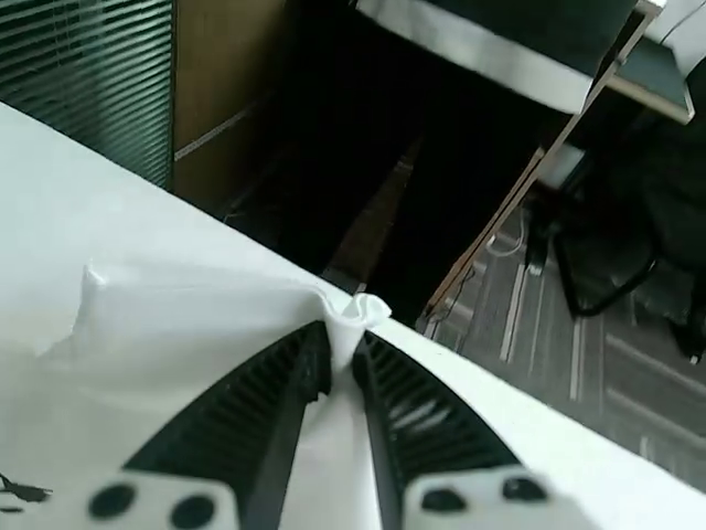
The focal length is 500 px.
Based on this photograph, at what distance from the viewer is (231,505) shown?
0.072 m

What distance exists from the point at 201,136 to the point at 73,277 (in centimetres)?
119.4

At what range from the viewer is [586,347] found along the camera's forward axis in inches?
61.81

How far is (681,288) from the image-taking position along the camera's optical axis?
1816 millimetres

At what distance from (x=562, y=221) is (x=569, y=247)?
4.63 inches

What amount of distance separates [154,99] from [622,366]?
1.553 m

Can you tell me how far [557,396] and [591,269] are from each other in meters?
0.617

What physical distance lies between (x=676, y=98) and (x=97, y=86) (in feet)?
4.337

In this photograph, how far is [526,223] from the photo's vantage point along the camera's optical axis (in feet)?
6.314

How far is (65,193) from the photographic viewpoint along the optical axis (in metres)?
0.501

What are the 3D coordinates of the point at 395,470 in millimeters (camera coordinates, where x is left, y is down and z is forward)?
(-5, 35, 84)

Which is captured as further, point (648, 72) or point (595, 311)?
point (595, 311)

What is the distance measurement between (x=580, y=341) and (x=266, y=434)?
5.439ft

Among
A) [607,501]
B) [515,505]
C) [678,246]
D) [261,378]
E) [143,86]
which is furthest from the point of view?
[678,246]

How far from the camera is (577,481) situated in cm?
45.7

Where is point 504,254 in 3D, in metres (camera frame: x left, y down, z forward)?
(-0.498, -0.038, 1.757)

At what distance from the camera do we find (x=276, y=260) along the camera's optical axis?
52.9cm

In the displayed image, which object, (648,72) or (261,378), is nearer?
(261,378)

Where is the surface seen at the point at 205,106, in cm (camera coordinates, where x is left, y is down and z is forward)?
(46.8, -47.0, 147.9)

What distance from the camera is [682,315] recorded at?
180.0 cm

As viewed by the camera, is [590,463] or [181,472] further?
[590,463]

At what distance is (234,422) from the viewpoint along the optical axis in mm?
95

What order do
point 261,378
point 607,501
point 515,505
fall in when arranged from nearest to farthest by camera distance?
point 515,505 < point 261,378 < point 607,501
